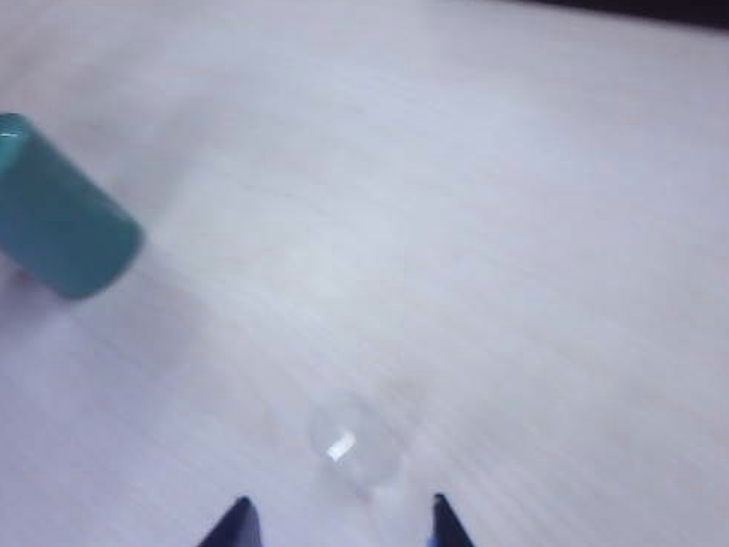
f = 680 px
finger-to-lid at x=349, y=446 gap: 12.6 cm
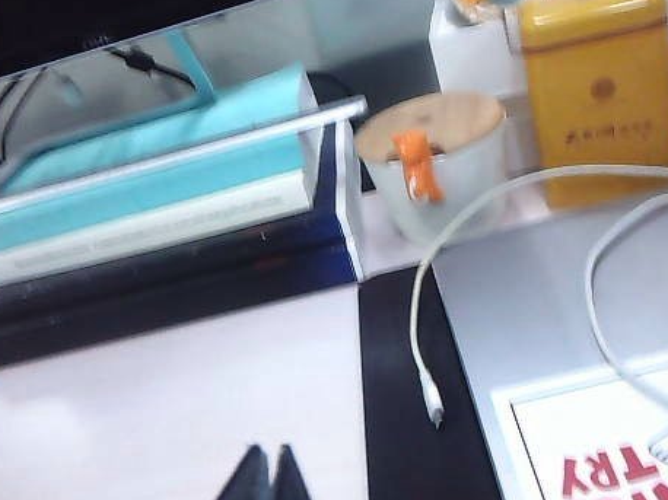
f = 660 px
finger-to-laptop at x=651, y=331 gap: 26.8 cm
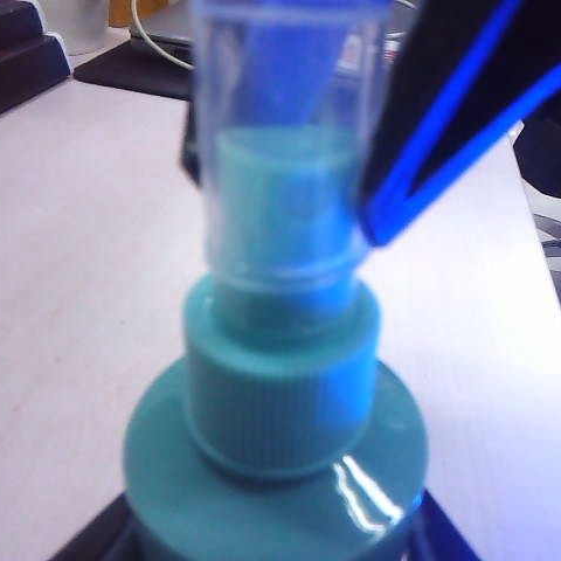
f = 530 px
finger-to-sprayer at x=277, y=396 gap: 3.7 cm
